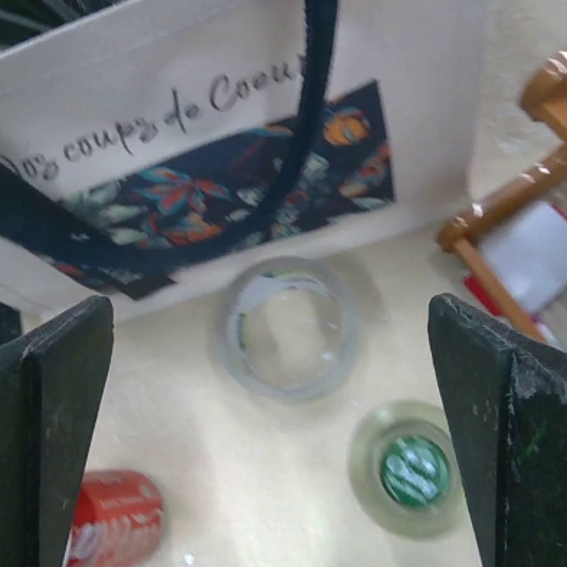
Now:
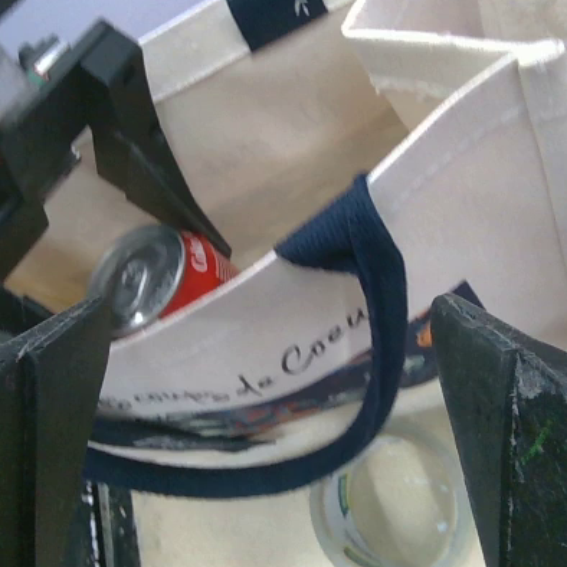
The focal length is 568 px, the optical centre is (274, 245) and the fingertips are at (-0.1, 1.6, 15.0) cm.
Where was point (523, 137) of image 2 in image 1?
out of view
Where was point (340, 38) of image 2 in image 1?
out of view
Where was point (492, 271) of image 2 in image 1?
[401, 83]
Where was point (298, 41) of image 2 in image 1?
out of view
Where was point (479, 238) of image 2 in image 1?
[399, 38]
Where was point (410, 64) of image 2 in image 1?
out of view
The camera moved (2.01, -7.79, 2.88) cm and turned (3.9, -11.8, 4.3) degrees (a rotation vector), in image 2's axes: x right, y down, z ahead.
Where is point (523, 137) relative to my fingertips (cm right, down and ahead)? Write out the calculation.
Match in image 1: out of view, so can't triangulate
Depth by eye ≈ 17.3 cm
Right of the camera = (x - centre x) * depth / focal length = (523 - 274) * 17.3 / 568 = 7.6 cm
Down from the camera = (y - centre y) * depth / focal length = (137 - 245) * 17.3 / 568 = -3.3 cm
From the fingertips = (right, down, depth) - fingertips = (7.6, -3.3, 17.3) - (-0.1, 1.6, 15.0) = (7.7, -4.9, 2.3) cm
Between the fingers? no
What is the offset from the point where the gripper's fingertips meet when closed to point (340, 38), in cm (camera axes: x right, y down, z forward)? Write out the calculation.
Match in image 1: out of view, so can't triangulate
Depth by eye ≈ 25.9 cm
Right of the camera = (x - centre x) * depth / focal length = (340 - 274) * 25.9 / 568 = 3.0 cm
Down from the camera = (y - centre y) * depth / focal length = (38 - 245) * 25.9 / 568 = -9.4 cm
From the fingertips = (right, down, depth) - fingertips = (3.0, -9.4, 25.9) - (-0.1, 1.6, 15.0) = (3.1, -11.0, 10.9) cm
Between the fingers? no
